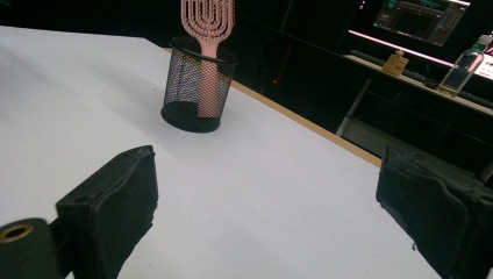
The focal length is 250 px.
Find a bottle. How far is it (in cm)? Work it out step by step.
Pixel: (462, 70)
Opposite edges: (458, 57), (474, 70)
Apparent size = sqrt((474 - 458)**2 + (70 - 57)**2) = 21 px
Actual size ~ 8.1 cm
Distance from the camera = focal length * actual size / apparent size = 250 * 8.1 / 21 = 96.4 cm
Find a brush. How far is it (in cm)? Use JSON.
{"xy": [207, 22], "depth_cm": 33.8}
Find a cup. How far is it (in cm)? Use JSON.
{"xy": [198, 92], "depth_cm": 30.4}
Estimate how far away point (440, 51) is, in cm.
132.2
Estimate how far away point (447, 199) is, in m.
0.06
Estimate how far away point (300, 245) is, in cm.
21.9
